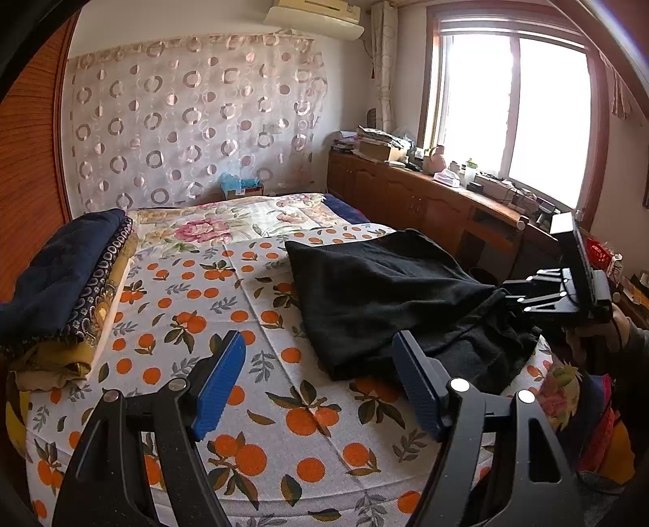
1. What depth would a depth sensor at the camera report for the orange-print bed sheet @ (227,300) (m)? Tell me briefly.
The orange-print bed sheet @ (227,300) lies at roughly 0.31 m from the camera.
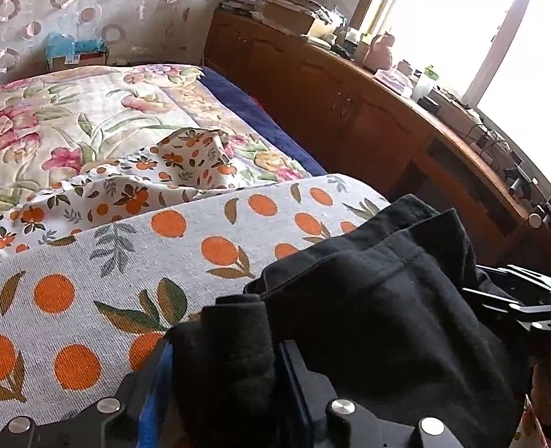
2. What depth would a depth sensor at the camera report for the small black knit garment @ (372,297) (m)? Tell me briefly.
The small black knit garment @ (372,297) lies at roughly 0.13 m from the camera.
